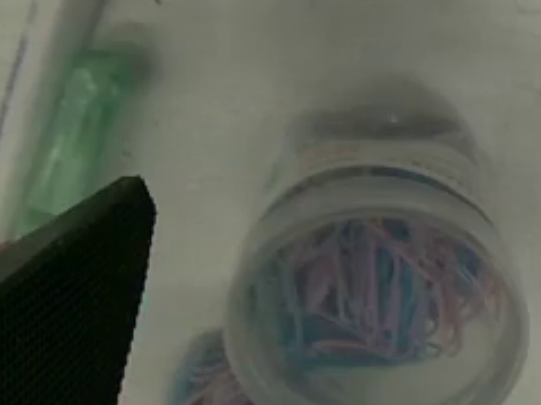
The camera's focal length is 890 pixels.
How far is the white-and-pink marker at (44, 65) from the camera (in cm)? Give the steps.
True size: about 1.2 cm
Edge pixels: (14, 57), (66, 72)
Size in the image = sqrt((66 - 14)^2 + (72 - 57)^2) = 54 px
Distance = focal length * true size / size in the image = 890 * 1.2 / 54 = 19.8 cm
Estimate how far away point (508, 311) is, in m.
0.168
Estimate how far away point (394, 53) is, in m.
0.201
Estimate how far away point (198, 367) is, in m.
0.222
